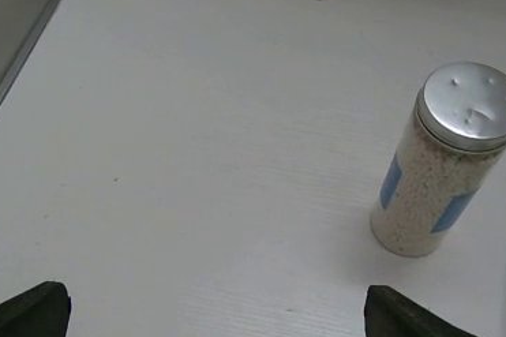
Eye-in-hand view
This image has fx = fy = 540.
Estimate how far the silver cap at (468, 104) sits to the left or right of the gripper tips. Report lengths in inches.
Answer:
Right: 5.4 in
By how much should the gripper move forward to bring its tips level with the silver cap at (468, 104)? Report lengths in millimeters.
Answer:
165 mm
